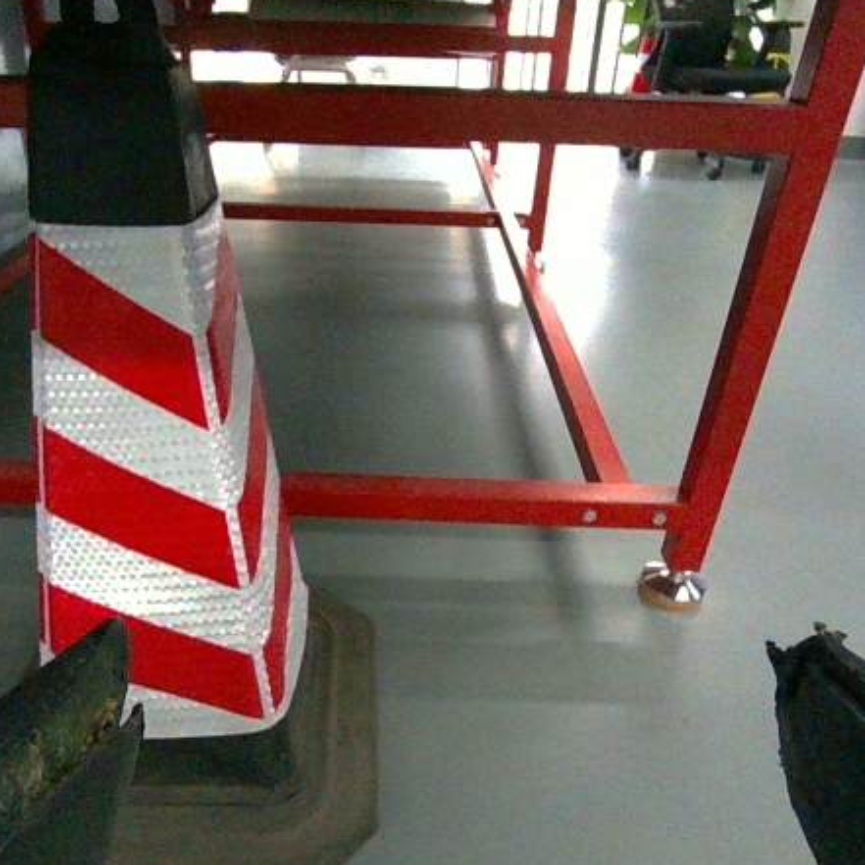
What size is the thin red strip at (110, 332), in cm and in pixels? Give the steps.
Physical size ~ 11.7 cm
Edges: (40, 288), (200, 390)
Size in pixels = sqrt((200 - 40)**2 + (390 - 288)**2) = 190 px
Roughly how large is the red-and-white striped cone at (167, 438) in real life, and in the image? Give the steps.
Physical size ~ 51.4 cm
Edges: (153, 33), (178, 736)
Size in pixels = sqrt((178 - 153)**2 + (736 - 33)**2) = 703 px
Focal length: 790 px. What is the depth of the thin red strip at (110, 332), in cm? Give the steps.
Depth = focal length * physical size / size in pixels = 790 * 11.7 / 190 = 48.6 cm
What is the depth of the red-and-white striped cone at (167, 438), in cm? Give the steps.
Depth = focal length * physical size / size in pixels = 790 * 51.4 / 703 = 57.8 cm
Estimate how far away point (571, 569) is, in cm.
99.0
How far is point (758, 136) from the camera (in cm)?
65.6
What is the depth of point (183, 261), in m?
0.492
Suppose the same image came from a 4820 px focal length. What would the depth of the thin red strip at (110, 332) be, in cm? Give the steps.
Depth = focal length * physical size / size in pixels = 4820 * 11.7 / 190 = 296.8 cm
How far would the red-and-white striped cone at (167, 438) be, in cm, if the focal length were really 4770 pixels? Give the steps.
Depth = focal length * physical size / size in pixels = 4770 * 51.4 / 703 = 348.8 cm
